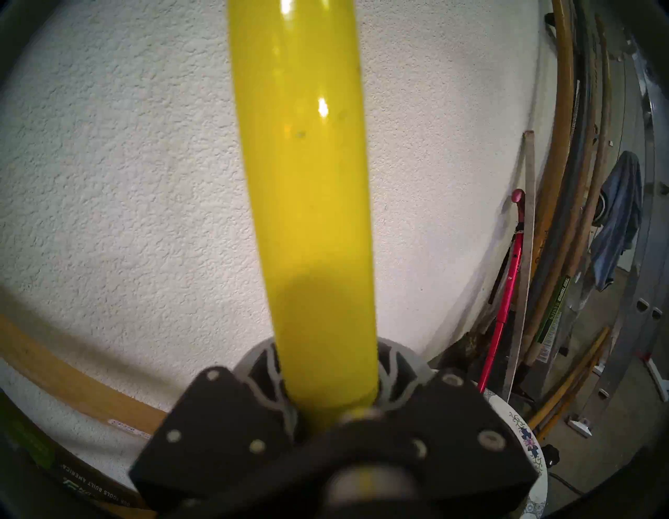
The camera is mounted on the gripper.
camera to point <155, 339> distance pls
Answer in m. 0.196 metres.
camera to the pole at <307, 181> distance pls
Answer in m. 0.062 metres.
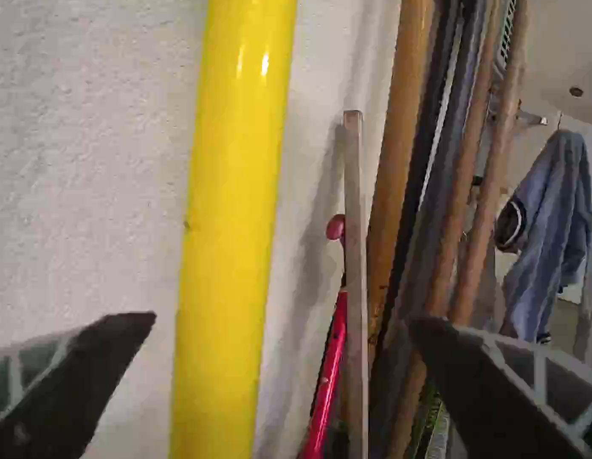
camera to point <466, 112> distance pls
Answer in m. 0.632 metres.
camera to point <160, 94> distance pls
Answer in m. 0.273 metres.
